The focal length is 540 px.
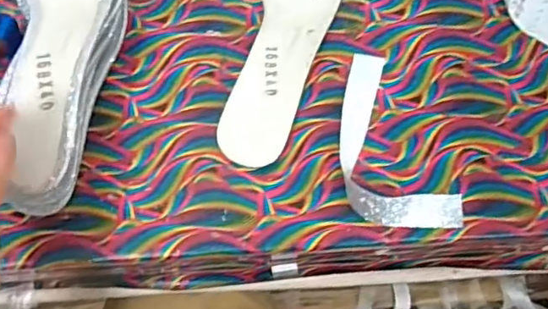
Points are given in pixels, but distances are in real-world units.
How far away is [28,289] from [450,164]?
349mm

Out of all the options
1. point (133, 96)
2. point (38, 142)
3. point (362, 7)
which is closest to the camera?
point (38, 142)

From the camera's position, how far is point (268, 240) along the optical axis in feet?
1.273

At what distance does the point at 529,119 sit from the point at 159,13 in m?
0.312

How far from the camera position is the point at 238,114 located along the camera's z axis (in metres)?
0.414

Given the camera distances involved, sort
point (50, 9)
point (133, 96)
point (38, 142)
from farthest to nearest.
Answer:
point (133, 96)
point (50, 9)
point (38, 142)

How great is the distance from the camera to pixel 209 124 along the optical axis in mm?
416

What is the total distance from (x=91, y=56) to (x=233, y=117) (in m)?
0.114

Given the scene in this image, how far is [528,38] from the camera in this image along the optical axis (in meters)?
0.464

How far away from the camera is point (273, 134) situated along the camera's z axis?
1.342 feet

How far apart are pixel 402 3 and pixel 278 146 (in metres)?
0.177

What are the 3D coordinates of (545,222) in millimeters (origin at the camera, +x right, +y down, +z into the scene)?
(192, 47, 404)

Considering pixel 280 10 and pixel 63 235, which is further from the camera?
pixel 280 10

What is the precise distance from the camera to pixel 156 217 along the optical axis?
38.9cm

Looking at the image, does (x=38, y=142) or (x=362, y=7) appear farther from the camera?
(x=362, y=7)

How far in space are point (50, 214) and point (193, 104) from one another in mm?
134

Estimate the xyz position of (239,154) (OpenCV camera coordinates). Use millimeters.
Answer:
(-27, 0, 407)

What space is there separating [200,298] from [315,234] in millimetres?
127

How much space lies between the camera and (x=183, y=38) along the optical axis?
1.467 ft

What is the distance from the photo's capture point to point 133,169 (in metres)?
0.403

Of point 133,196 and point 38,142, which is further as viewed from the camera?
point 133,196

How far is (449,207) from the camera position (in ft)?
1.307

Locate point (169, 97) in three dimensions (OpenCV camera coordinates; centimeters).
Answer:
(-8.4, -4.5, 42.6)
